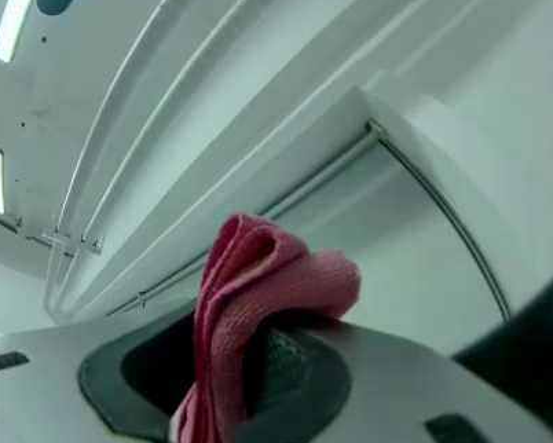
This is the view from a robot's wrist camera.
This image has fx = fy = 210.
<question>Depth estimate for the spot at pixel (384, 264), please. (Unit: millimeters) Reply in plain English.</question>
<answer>614 millimeters.</answer>
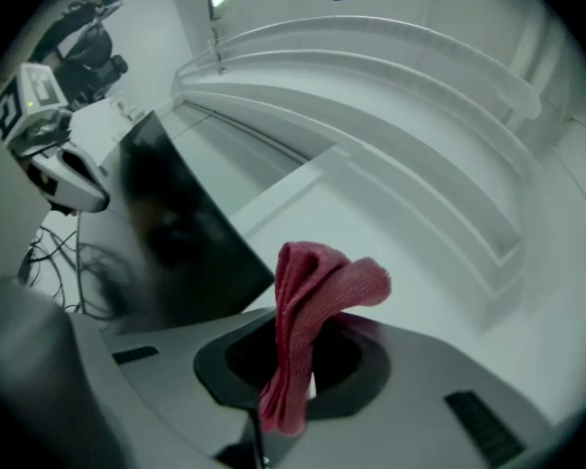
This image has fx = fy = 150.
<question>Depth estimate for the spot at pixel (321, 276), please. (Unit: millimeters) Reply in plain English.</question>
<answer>77 millimeters.</answer>
